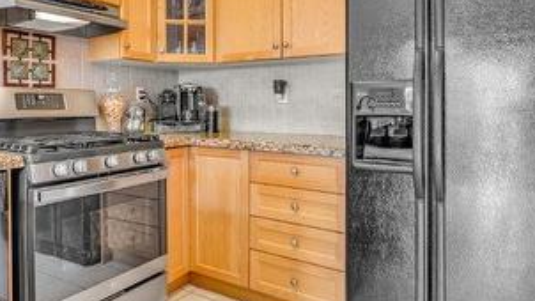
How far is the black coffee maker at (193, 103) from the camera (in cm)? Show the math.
Edge pixels: (191, 83), (191, 124)
Physical size ≈ 27.9 cm
Apparent size = 124 - 83 = 41 px
Focal length ≈ 430 px
Distance = focal length × physical size / apparent size = 430 × 27.9 / 41 = 292.6 cm
